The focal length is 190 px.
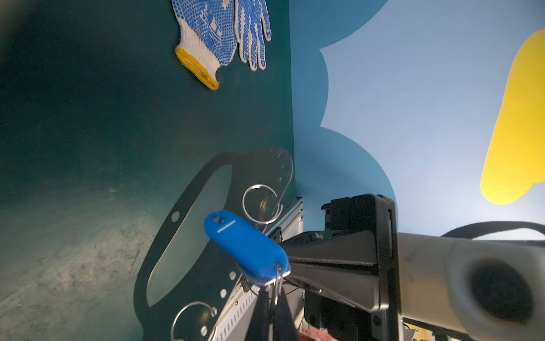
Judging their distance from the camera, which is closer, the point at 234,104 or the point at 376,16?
the point at 234,104

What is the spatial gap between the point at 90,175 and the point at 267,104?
1.254 ft

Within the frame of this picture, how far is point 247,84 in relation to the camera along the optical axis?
15.78 inches

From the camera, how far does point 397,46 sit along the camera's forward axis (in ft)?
1.633

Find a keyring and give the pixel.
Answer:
[245, 245]

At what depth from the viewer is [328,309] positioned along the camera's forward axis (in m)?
0.153

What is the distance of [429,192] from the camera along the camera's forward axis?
559 millimetres

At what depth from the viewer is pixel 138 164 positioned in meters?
0.228

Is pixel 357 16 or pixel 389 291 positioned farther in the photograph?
pixel 357 16

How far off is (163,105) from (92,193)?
4.98 inches

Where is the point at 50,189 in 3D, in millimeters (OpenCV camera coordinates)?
(-192, -1, 167)

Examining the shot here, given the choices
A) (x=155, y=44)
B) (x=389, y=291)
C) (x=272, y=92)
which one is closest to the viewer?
(x=389, y=291)

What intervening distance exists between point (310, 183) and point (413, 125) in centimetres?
34.1

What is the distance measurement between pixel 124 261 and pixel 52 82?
0.575 ft

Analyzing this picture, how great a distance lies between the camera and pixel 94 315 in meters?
0.201

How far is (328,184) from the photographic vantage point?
27.25 inches

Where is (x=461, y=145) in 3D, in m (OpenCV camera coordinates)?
(0.503, -0.111, 0.497)

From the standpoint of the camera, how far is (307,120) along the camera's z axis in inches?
25.74
